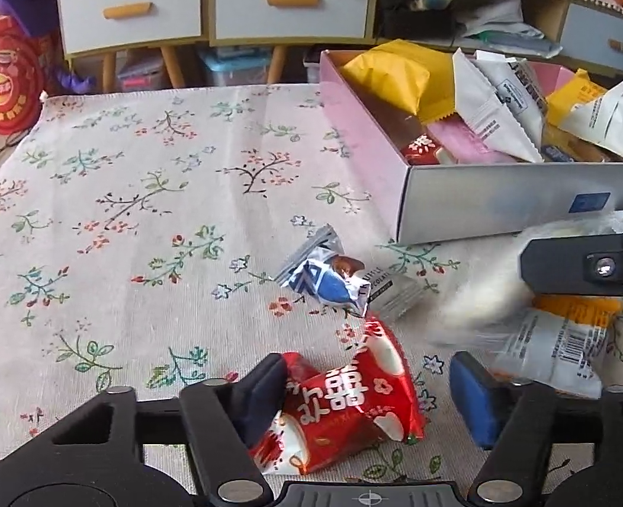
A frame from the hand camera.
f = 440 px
camera-nearest of pixel (575, 31) and pixel (278, 384) - Pixel (278, 384).
camera-to-pixel (459, 104) distance - 242 mm.
spatial distance pixel (38, 409) to pixel (459, 104) - 269 mm.
straight-line distance pixel (358, 139) to pixel (575, 31) - 1114 mm.
